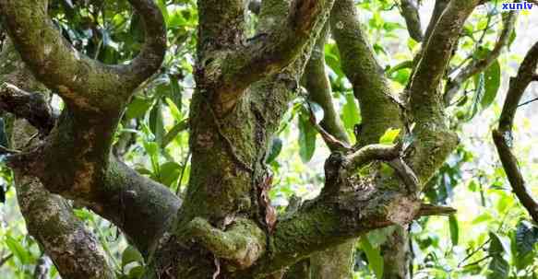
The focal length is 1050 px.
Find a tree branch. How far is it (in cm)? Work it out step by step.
Pixel: (323, 93)
Edge pixels: (320, 34), (336, 147)
Size in pixels = sqrt((336 - 320)**2 + (147 - 34)**2) = 114 px
Actual size ~ 29.0 cm
Distance from the camera = focal length * actual size / size in pixels = 1050 * 29.0 / 114 = 267.1 cm
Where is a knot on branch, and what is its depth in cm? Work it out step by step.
Pixel: (230, 241)
Edge pixels: (185, 229), (264, 250)
Size in pixels = sqrt((264 - 185)**2 + (250 - 229)**2) = 82 px
Actual size ~ 15.2 cm
Distance from the camera = focal length * actual size / size in pixels = 1050 * 15.2 / 82 = 194.6 cm
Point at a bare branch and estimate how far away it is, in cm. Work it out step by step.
Pixel: (484, 61)
Edge pixels: (445, 104), (518, 13)
Size in pixels = sqrt((518 - 445)**2 + (104 - 13)**2) = 117 px
Actual size ~ 28.2 cm
Distance from the camera = focal length * actual size / size in pixels = 1050 * 28.2 / 117 = 253.1 cm
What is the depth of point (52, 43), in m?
1.94
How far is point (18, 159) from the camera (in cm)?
219.1
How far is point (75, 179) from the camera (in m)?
2.23
